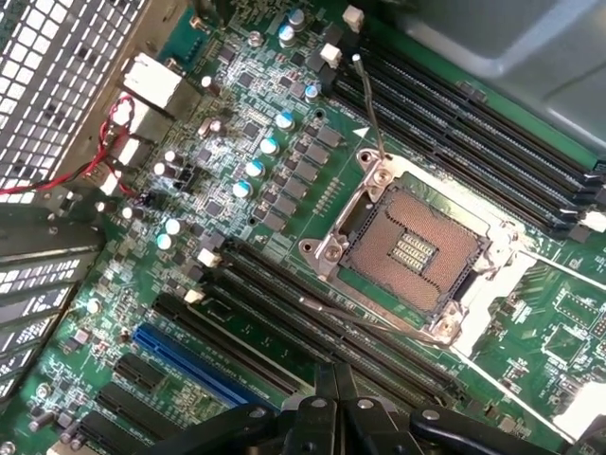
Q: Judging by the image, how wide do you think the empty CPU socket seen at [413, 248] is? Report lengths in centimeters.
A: 5.9 centimeters.
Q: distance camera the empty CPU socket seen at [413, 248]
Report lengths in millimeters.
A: 195 millimeters.
